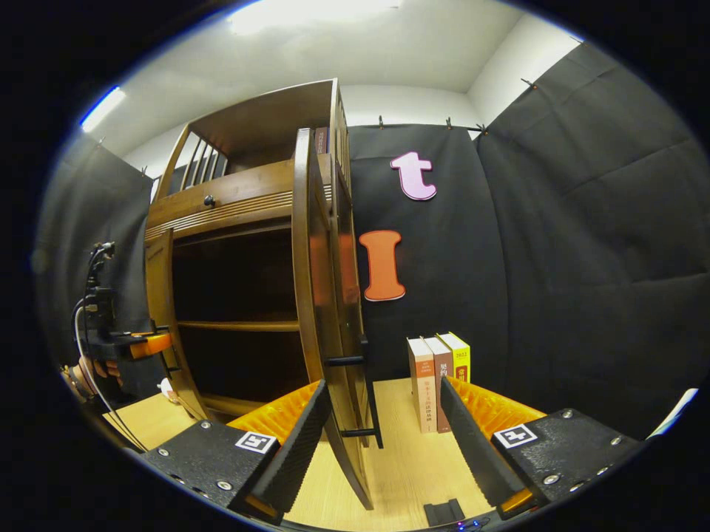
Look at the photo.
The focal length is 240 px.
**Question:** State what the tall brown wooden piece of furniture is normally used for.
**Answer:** Storing and displaying things

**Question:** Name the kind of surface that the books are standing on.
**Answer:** A light wooden tabletop

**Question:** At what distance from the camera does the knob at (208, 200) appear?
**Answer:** 0.451m

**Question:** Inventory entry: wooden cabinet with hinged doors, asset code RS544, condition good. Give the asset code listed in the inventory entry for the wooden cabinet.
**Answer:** The asset code listed for the wooden cabinet is RS544.

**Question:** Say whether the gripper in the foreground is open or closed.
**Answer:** Open

